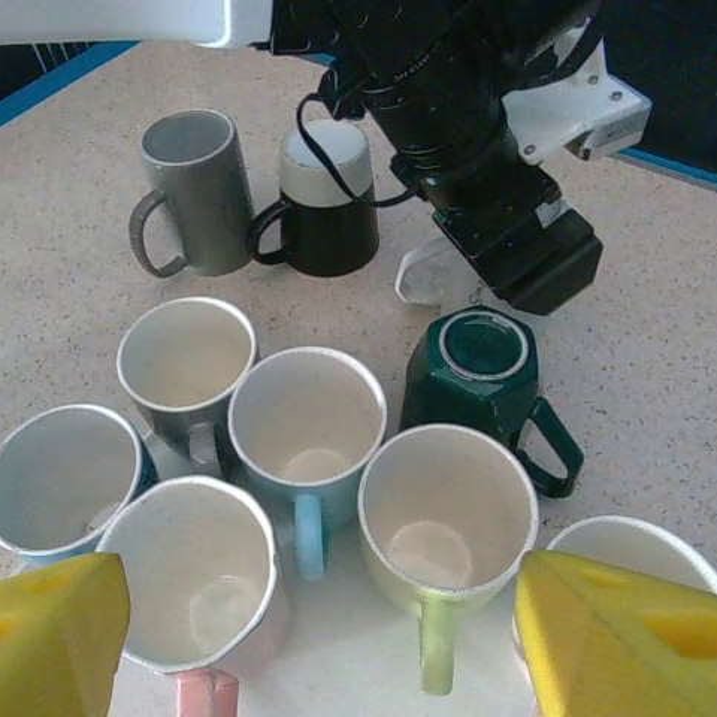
Suppose the grey mug seen at [194, 190] moved straight down the image without any sideways drift. Would it end up in the left half of the frame?
=> Yes
To get the dark green mug seen at [474, 374] sharp after focusing on the grey mug seen at [194, 190], would the focus have to move farther out?
=> No
Imagine a barrier running down the right edge of the frame. Which would be nearer to it sideways, the grey mug seen at [194, 190] or the dark green mug seen at [474, 374]?
=> The dark green mug
Which direction, right or left, would you tug the dark green mug seen at [474, 374] to get it nearer the middle of the image?
=> Left
If the camera faces along -z, as in OpenGL, which would have the smaller z coordinate, the dark green mug seen at [474, 374] or the grey mug seen at [194, 190]?
=> The grey mug
